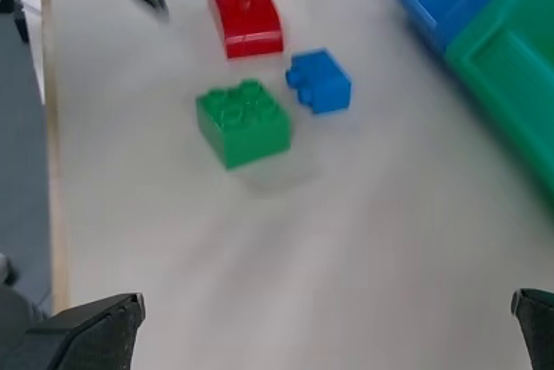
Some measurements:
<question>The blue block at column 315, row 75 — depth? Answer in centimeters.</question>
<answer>It's 26.6 cm away.</answer>
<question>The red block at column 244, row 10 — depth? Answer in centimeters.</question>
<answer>It's 29.9 cm away.</answer>
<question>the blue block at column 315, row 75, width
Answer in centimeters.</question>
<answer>2.5 cm</answer>
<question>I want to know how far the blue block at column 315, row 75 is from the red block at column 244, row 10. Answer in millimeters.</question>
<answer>The distance is about 69 mm.</answer>
